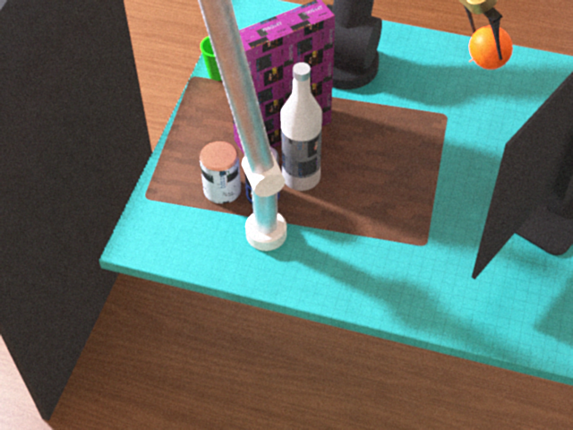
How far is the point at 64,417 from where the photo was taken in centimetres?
259.8

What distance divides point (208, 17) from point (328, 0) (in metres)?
2.27

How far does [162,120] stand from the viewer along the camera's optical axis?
323.3cm

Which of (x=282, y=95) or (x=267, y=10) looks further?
(x=267, y=10)

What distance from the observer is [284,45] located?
1.80 meters

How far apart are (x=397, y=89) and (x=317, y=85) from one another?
0.25 metres

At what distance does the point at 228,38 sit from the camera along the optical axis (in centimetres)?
141.3

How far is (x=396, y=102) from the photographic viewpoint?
2.08 meters

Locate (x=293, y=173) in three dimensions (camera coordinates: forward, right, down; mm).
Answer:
(1900, 13, -81)

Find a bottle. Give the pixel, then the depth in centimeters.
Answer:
[301, 133], 180.2 centimeters

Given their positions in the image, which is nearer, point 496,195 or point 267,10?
point 496,195

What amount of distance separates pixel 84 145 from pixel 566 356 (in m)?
1.29

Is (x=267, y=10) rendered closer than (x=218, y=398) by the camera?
Yes

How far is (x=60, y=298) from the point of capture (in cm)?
248.0

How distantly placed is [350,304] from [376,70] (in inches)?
22.99

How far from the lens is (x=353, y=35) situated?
2012 mm

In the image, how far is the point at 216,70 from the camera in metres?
2.09

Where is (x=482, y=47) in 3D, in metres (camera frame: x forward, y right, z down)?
(1.659, 0.334, -0.285)
